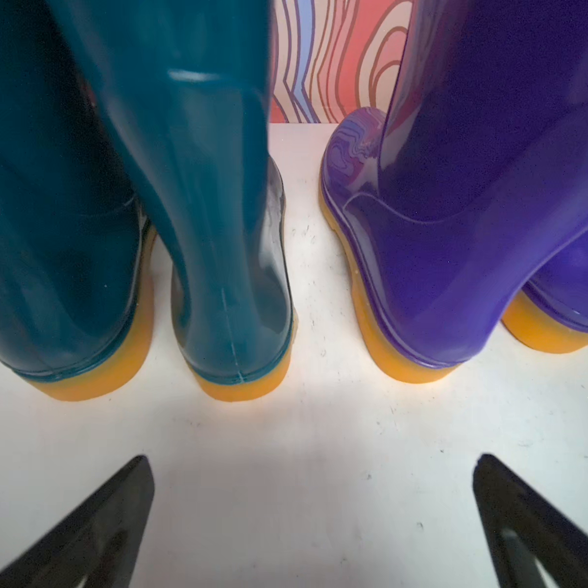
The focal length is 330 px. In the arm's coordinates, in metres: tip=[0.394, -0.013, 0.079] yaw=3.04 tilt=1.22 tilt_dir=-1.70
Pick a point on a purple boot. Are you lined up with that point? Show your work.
Purple boot: pixel (547, 107)
Going straight down, the gripper lands at: (302, 524)
Gap right in the picture ≈ 0.053 m
Gap up in the picture ≈ 0.058 m
Picture right, in the arm's axes = (cos(yaw), sin(yaw)) = (cos(3.04), sin(3.04)) = (-0.995, 0.101)
Picture up, in the arm's axes = (-sin(yaw), cos(yaw)) = (-0.101, -0.995)
Move = gap right · picture right + gap up · picture up = 0.053 · (-0.995, 0.101) + 0.058 · (-0.101, -0.995) = (-0.059, -0.052) m
Target = tip + move = (0.394, -0.013) + (-0.059, -0.052) = (0.335, -0.065) m
Length of the move = √((-0.059)² + (-0.052)²) = 0.079 m
Lined up (within 0.02 m)? 0.079 ≥ 0.02, so no
